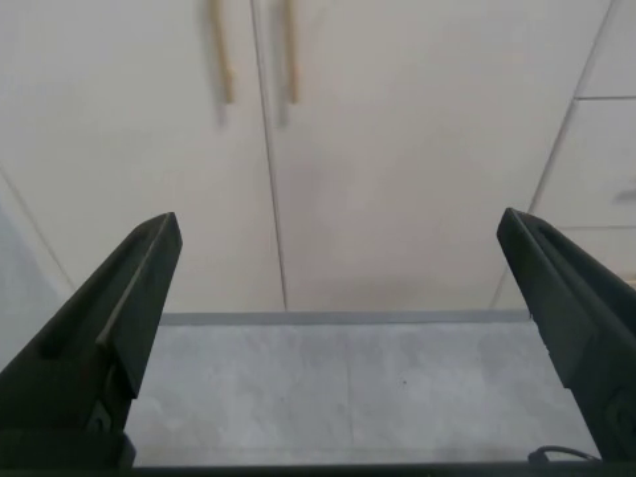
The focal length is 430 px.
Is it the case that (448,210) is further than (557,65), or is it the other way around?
(448,210)

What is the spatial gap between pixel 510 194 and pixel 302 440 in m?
0.560

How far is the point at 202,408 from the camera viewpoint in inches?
32.73

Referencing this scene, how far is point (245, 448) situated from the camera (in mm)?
777

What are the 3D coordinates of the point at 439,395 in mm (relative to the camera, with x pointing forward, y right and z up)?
(843, 235, -307)

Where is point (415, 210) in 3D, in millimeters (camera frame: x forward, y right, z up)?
(696, 154, 46)

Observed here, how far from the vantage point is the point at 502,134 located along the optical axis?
23.93 inches

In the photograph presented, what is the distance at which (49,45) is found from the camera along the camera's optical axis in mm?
518

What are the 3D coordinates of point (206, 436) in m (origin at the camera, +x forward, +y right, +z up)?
(0.793, -0.211, -0.370)

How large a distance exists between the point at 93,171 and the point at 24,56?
0.565 feet

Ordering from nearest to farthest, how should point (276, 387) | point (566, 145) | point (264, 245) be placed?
point (566, 145) → point (264, 245) → point (276, 387)

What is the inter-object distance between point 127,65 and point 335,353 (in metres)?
0.652

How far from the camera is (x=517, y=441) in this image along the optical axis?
78.6 cm

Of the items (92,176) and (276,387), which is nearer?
(92,176)

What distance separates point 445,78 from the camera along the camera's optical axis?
0.552 meters

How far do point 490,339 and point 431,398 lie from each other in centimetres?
19.9

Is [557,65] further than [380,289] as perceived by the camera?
No

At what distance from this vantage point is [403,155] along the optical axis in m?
0.627

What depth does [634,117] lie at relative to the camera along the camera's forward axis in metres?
0.593

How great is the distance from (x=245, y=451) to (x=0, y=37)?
729mm

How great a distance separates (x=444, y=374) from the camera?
2.867ft

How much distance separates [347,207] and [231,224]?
19.3cm

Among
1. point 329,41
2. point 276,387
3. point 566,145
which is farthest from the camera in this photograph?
point 276,387
